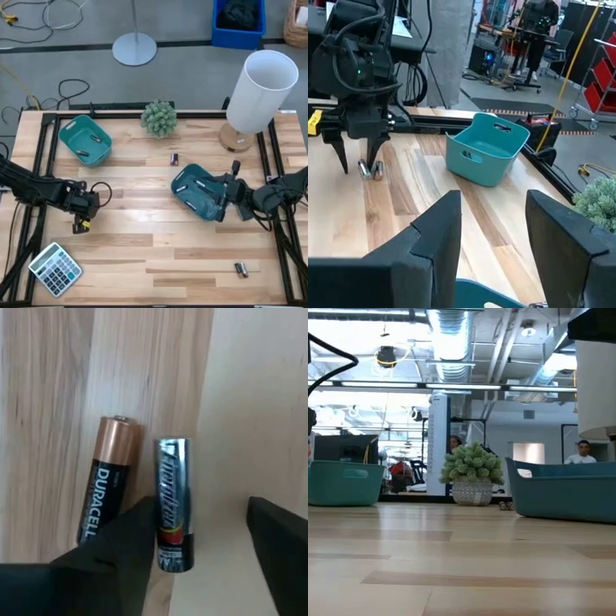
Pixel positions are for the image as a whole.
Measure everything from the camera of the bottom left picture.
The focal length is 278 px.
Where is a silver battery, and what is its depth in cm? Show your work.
Position in the image: (174, 503)
Edge pixels: (172, 438), (176, 572)
Span in the image = √((176 − 172)² + (572 − 438)²) = 134 px
Real span ≈ 4.6 cm
Distance from the camera = focal length × real span ÷ span in the image = 278 × 4.6 ÷ 134 = 9.5 cm
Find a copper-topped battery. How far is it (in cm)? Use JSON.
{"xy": [104, 479], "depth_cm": 9.4}
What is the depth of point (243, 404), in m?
0.099
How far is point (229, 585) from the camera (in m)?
0.108
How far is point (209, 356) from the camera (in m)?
0.097
